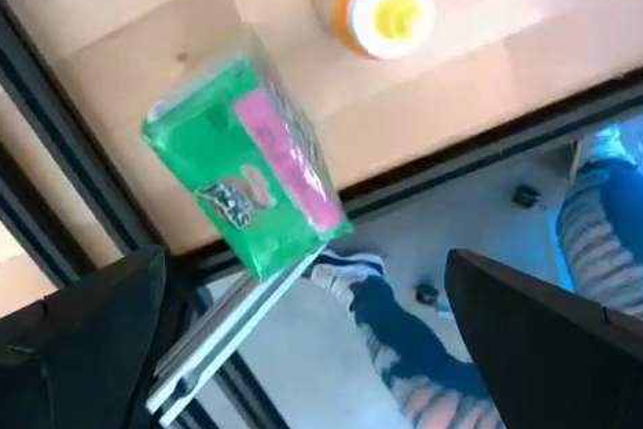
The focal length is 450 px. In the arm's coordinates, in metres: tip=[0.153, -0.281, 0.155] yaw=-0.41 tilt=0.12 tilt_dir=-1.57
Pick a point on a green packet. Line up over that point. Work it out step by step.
Green packet: at (228, 135)
Spot straight below the gripper: (287, 192)
Offset right in the picture ≈ -0.018 m
Offset up in the picture ≈ 0.019 m
Picture right, in the arm's axes = (cos(yaw), sin(yaw)) = (cos(-0.41), sin(-0.41)) = (0.917, -0.399)
Picture up, in the arm's axes = (-sin(yaw), cos(yaw)) = (0.399, 0.917)
Move = offset right * picture right + offset up * picture up = -0.018 * (0.917, -0.399) + 0.019 * (0.399, 0.917) = (-0.009, 0.025) m
New position = tip + move = (0.153, -0.281) + (-0.009, 0.025) = (0.144, -0.256) m
Distance to move = sqrt((-0.009)^2 + 0.025^2) = 0.027 m
Already lined up (within 0.02 m)? 0.027 >= 0.02, so no
